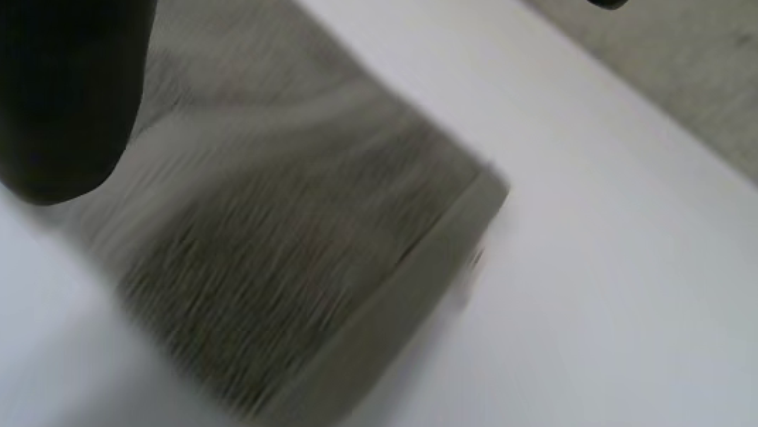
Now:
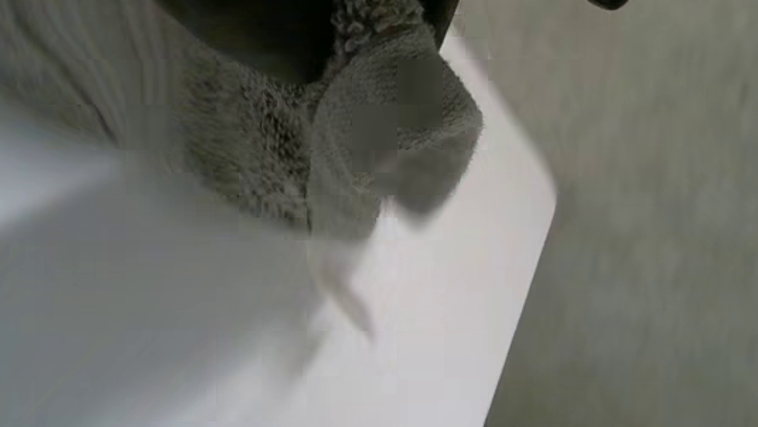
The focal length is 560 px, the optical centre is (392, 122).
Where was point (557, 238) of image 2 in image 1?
out of view
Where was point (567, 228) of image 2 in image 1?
out of view
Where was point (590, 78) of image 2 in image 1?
out of view
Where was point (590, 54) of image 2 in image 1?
out of view
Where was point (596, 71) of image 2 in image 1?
out of view
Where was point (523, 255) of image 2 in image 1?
out of view
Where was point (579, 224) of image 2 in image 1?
out of view
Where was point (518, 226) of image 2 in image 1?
out of view
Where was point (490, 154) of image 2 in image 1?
out of view
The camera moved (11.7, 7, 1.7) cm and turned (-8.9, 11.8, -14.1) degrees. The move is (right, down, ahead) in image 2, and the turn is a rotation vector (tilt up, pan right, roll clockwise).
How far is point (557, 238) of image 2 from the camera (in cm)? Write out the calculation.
In image 1: out of view, so can't triangulate
Depth ≈ 65.6 cm
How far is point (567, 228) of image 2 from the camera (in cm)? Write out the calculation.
In image 1: out of view, so can't triangulate
Depth ≈ 64.8 cm
